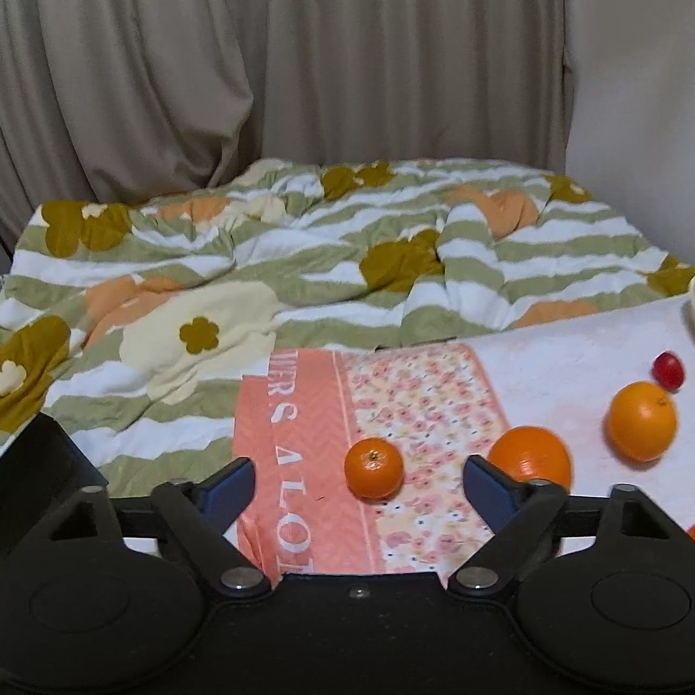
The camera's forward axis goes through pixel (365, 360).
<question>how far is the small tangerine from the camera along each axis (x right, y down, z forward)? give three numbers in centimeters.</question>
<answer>0.8, 5.7, 23.3</answer>
